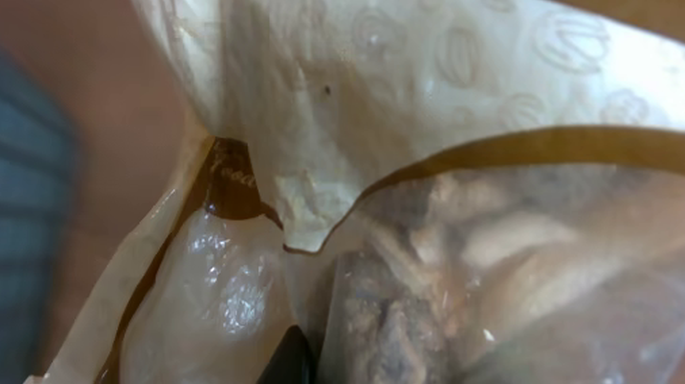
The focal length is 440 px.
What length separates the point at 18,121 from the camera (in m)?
0.414

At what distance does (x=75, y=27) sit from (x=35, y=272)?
251 millimetres

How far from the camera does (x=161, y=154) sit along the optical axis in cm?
45.0

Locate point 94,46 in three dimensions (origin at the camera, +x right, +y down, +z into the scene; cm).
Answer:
(-25.6, -15.0, 46.1)

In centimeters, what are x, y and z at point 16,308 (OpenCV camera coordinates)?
(-28.0, 10.1, 38.4)

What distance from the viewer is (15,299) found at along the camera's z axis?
1.266 ft

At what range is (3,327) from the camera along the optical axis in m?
0.380

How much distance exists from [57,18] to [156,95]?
130mm

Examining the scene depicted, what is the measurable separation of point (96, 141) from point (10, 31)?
0.470 ft

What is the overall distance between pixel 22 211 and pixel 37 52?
16.9 centimetres

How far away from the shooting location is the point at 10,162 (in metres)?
0.406

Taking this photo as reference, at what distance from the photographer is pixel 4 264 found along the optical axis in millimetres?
389

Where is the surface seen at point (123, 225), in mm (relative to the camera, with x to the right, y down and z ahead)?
(-211, 32, 432)

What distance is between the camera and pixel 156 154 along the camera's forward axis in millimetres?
449

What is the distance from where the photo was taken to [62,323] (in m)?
0.401

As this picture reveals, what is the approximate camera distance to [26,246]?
0.395 metres
